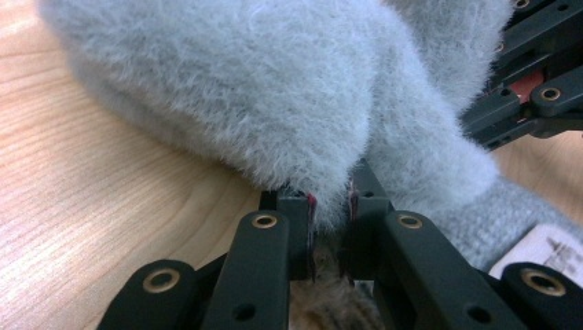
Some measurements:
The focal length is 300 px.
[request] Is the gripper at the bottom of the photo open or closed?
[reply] Mostly closed, with a narrow gap
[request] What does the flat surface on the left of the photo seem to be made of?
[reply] Wood, or a wood-look laminate
[request] What's the camera's distance to the spot near (261, 88)? Tell me briefly.
[reply] Estimated at 80 mm.
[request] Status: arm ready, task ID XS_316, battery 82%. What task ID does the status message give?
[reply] XS_316
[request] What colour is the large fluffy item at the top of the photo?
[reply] The fluffy item is light grey.
